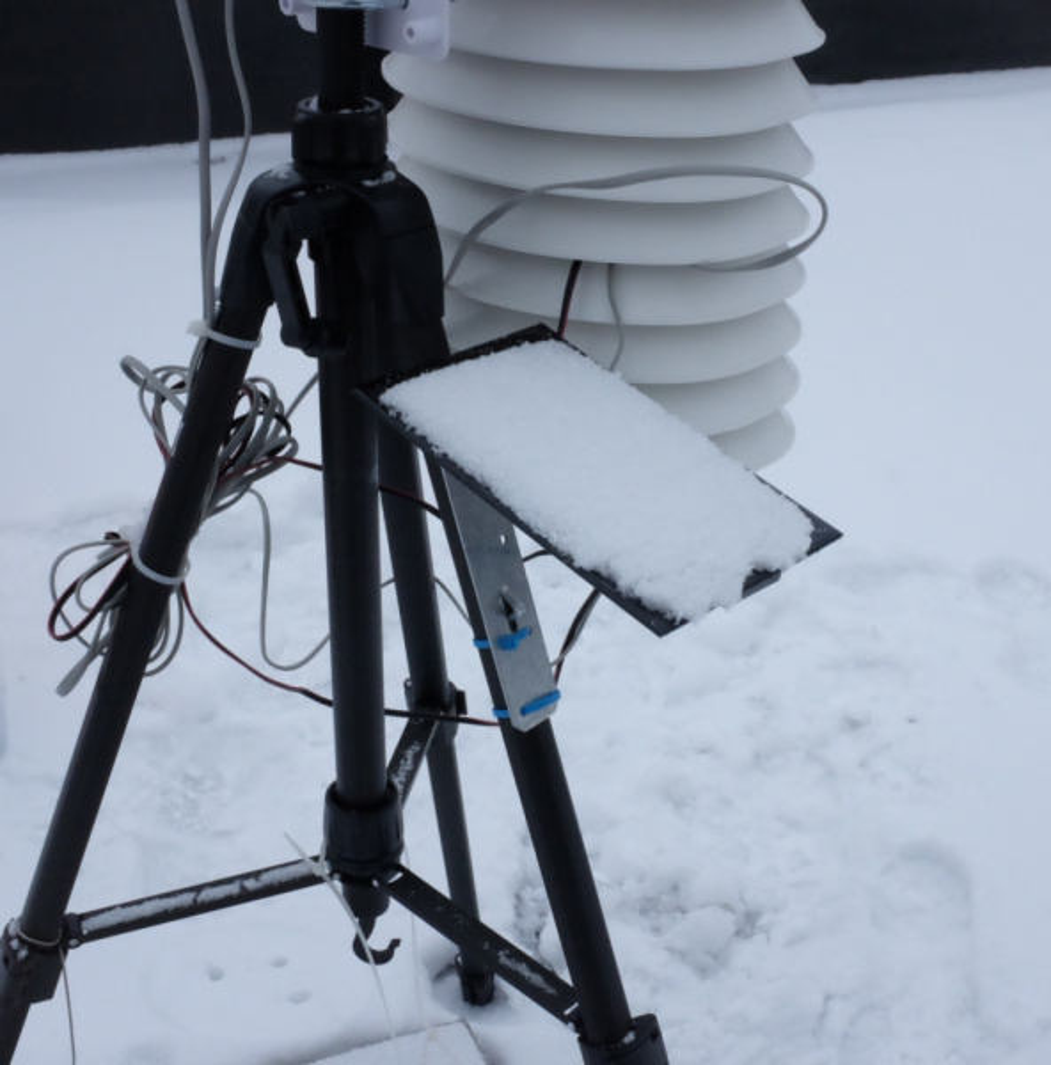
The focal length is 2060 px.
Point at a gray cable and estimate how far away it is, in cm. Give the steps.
Position in the image: (648, 180)
Edge pixels: (464, 236), (826, 208)
Span in the image = sqrt((826 - 464)^2 + (236 - 208)^2) = 363 px
Real span ≈ 12.2 cm
Distance = focal length * real span / span in the image = 2060 * 12.2 / 363 = 69.2 cm
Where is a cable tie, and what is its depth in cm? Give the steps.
Position in the image: (222, 338)
Edge pixels: (187, 327), (258, 345)
Span in the image = sqrt((258 - 187)^2 + (345 - 327)^2) = 73 px
Real span ≈ 2.5 cm
Distance = focal length * real span / span in the image = 2060 * 2.5 / 73 = 70.5 cm
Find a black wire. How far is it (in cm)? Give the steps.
Position in the image: (568, 295)
Edge pixels: (560, 336), (577, 260)
Span in the image = sqrt((577 - 560)^2 + (336 - 260)^2) = 78 px
Real span ≈ 2.7 cm
Distance = focal length * real span / span in the image = 2060 * 2.7 / 78 = 71.3 cm
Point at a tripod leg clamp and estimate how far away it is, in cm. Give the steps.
Position in the image: (363, 836)
Edge pixels: (343, 879), (389, 783)
Span in the image = sqrt((389 - 343)^2 + (879 - 783)^2) = 106 px
Real span ≈ 4.2 cm
Distance = focal length * real span / span in the image = 2060 * 4.2 / 106 = 81.6 cm
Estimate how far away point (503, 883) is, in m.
1.074
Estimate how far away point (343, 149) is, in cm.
68.4
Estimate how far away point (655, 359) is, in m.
0.739
